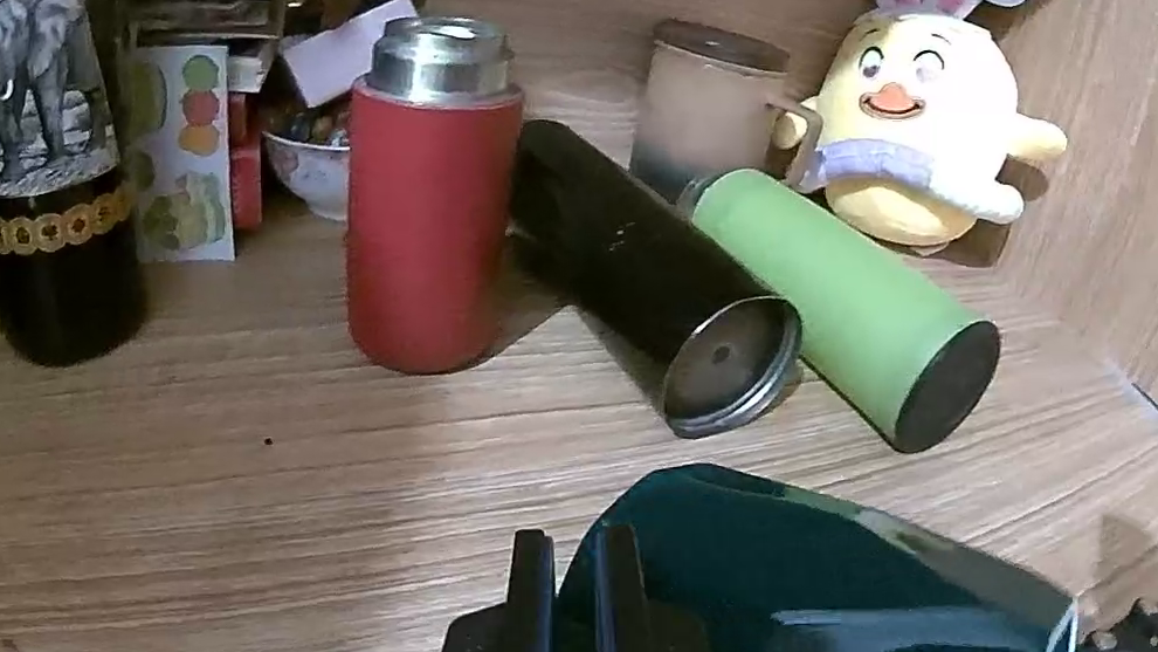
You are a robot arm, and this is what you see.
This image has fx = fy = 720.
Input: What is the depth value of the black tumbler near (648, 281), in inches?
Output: About 10.3 in
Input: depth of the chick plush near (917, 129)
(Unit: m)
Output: About 0.422 m
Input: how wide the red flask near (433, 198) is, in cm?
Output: About 5.8 cm
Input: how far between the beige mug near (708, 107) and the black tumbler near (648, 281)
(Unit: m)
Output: About 0.207 m
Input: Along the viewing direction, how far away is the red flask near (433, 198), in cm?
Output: About 23.3 cm
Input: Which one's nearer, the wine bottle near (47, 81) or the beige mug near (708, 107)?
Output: The wine bottle
